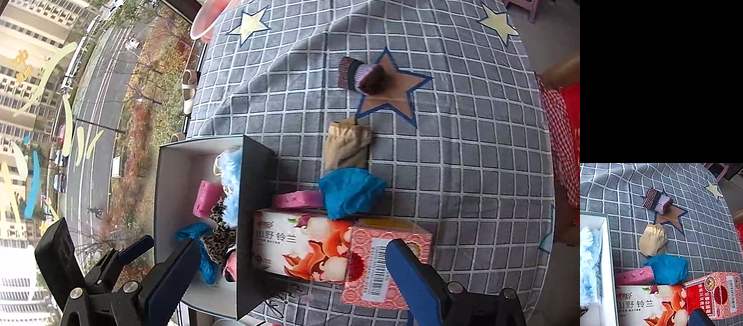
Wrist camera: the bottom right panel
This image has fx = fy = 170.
(1) Depth of the spot at pixel x=581, y=226 from the viewer (cm)? Just the number.
Solution: 26.2
(2) Can you tell how far the spot at pixel x=686, y=250 is from the camera (cm)? Just the number.
Solution: 45.7
(3) Estimate the real-world distance between the spot at pixel x=649, y=196 and the spot at pixel x=592, y=182. Answer in cm. Just the number.
Solution: 14.7
(4) From the camera's point of view, which is nearer: the spot at pixel x=649, y=196 or the white box at x=606, y=267?
Solution: white box at x=606, y=267
(5) Range to the spot at pixel x=716, y=257 (cm)? Just the number.
Solution: 52.4
(6) Let me know the depth of the spot at pixel x=610, y=314. Answer in cm. Just the number.
Solution: 21.3
(7) I want the one farther from the camera, the spot at pixel x=639, y=272 or the spot at pixel x=592, y=182.
Solution: spot at pixel x=592, y=182
